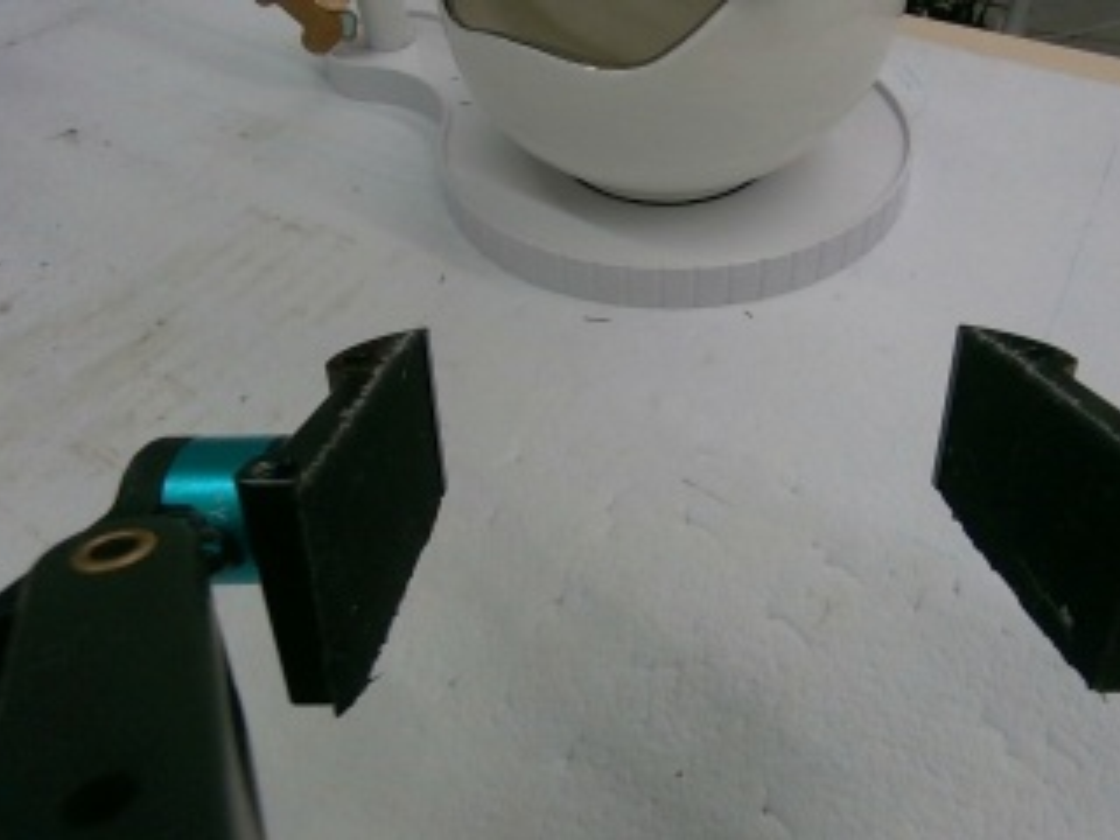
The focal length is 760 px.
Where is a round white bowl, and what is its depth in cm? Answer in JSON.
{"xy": [673, 127], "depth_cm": 19.5}
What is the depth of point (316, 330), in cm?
22.6
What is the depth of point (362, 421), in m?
0.088
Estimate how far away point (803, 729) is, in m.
0.147
